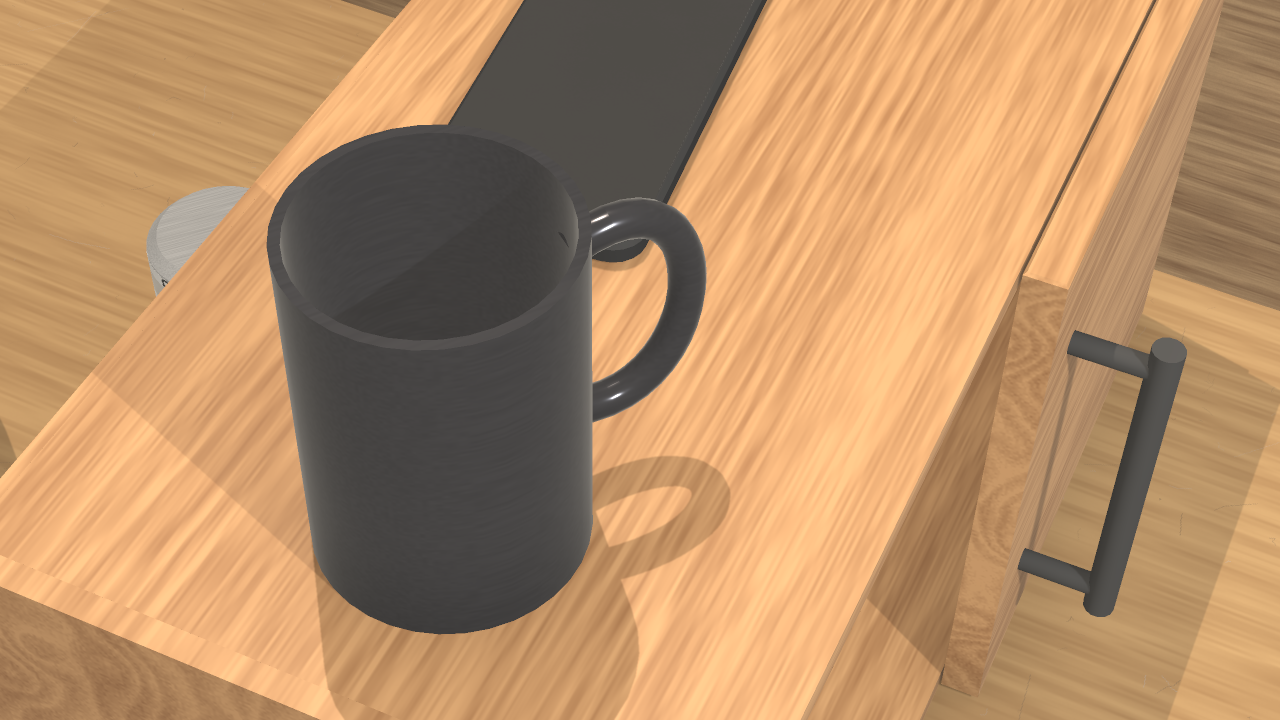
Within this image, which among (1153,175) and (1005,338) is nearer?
(1153,175)

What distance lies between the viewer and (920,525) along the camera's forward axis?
84.7 centimetres

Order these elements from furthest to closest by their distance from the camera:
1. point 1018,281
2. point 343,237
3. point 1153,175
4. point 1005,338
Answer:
point 1005,338 > point 1153,175 > point 1018,281 > point 343,237

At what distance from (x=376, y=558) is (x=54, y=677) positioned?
11.0 centimetres

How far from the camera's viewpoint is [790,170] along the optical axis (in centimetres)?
67.7

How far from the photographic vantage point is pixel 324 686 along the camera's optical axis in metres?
0.547

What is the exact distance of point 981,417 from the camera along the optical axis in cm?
88.4

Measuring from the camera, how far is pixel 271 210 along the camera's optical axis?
2.171 ft

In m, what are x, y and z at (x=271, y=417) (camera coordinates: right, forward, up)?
(-0.101, 0.606, -0.016)

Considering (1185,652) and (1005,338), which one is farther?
(1005,338)

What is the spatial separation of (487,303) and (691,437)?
0.238 ft

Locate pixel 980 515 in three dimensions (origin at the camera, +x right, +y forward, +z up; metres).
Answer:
(0.113, 0.731, -0.051)

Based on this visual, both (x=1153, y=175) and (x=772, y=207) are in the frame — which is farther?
(x=1153, y=175)

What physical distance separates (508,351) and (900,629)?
1.189ft

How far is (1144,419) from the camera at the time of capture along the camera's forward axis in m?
0.702

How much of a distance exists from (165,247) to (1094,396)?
0.352 m

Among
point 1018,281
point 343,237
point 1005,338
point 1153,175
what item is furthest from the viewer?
point 1005,338

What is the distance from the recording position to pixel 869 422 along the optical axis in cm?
60.8

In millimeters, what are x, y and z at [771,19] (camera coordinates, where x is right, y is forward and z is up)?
(43, 727, 112)

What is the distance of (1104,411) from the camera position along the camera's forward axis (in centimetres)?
89.9

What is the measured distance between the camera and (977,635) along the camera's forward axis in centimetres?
77.5

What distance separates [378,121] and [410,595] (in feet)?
0.644

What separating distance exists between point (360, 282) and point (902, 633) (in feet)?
1.079
